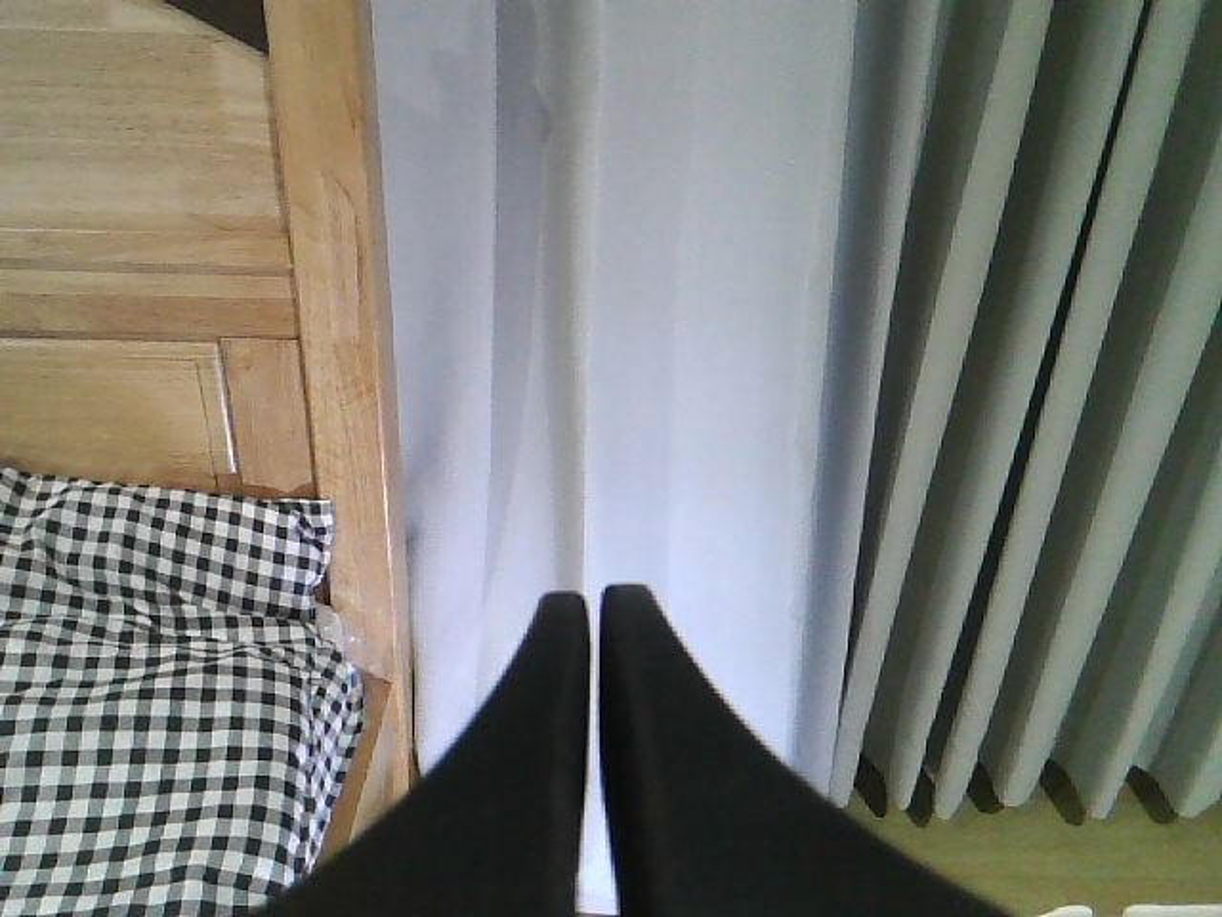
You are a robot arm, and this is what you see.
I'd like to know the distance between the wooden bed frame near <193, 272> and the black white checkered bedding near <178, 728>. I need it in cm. 33.8
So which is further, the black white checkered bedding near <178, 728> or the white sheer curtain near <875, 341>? white sheer curtain
